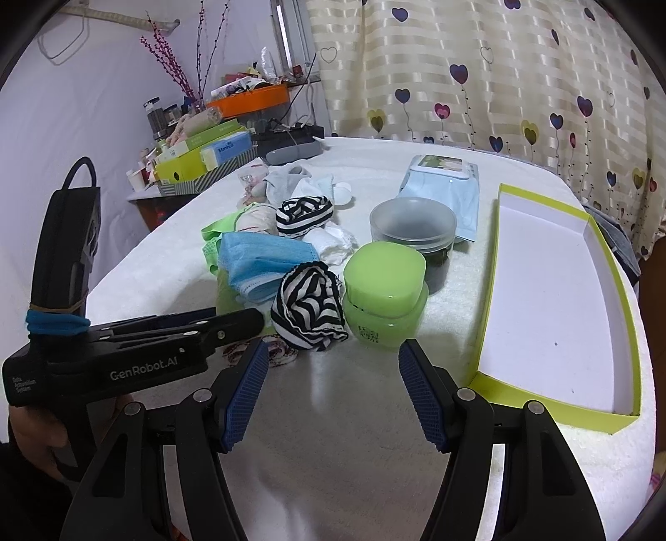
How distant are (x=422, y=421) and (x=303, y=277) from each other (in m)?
0.13

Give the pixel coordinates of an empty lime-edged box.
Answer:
(554,300)

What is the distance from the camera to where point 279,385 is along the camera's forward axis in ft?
0.54

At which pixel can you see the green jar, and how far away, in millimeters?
[385,300], 137 millimeters

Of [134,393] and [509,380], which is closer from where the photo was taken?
[509,380]

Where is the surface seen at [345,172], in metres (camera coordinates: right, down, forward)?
(0.025, -0.189, 0.425)

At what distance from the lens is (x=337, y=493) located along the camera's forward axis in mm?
106

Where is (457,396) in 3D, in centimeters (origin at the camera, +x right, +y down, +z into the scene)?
(4.2, 3.9, 7.2)

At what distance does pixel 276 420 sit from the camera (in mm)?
146

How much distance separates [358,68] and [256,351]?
0.77 metres

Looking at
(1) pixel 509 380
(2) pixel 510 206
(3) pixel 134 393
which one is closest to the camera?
(1) pixel 509 380

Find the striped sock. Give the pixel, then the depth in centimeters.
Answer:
[310,306], 16.2 centimeters

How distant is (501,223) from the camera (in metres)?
0.26

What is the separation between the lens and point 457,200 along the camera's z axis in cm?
21.2

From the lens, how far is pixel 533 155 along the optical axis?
513 millimetres

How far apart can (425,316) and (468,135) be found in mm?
705

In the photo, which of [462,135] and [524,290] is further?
[462,135]

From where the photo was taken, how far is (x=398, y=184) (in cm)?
36.3

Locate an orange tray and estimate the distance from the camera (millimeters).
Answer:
(250, 98), 652 millimeters

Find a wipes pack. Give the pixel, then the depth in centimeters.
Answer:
(443,187), 21.6 centimeters

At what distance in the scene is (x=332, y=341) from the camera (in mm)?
186

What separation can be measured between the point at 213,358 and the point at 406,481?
166 mm
